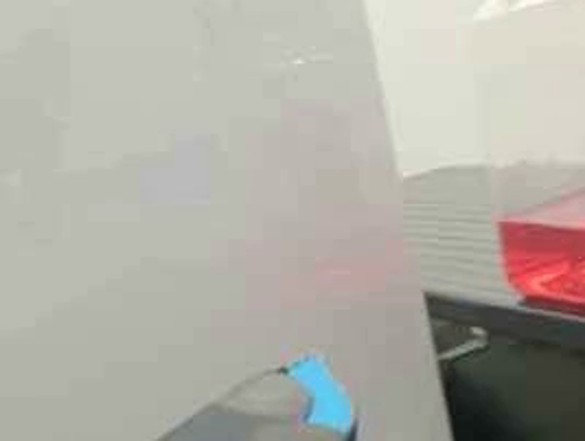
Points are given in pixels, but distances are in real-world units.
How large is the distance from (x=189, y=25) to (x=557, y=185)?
0.485 feet

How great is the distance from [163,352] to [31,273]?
0.184 ft

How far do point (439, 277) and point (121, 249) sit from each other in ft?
0.658

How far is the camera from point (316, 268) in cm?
37.1

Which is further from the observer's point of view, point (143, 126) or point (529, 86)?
point (529, 86)

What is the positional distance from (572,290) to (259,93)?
13.9 cm

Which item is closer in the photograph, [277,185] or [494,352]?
[277,185]

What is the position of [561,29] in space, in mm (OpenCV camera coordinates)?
(92, -65, 361)

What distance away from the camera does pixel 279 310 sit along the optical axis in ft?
1.162

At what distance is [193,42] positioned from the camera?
1.070 ft

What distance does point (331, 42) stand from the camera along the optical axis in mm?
381

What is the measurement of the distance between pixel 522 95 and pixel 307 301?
10.9 cm

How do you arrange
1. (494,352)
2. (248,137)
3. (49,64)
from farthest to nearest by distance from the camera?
(494,352) > (248,137) > (49,64)

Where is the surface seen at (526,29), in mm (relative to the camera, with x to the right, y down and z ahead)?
(83, -68, 372)

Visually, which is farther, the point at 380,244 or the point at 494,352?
the point at 494,352

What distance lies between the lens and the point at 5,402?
26.9 centimetres

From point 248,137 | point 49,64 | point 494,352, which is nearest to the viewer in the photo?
point 49,64

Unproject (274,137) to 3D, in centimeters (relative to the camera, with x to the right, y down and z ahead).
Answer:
(-0.7, -3.0, 35.5)

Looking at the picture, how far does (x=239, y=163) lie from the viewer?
0.341 metres

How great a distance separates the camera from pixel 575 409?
0.679 m

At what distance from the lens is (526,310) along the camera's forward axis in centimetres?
39.3

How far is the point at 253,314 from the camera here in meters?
0.343

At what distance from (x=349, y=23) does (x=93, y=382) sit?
0.179 m
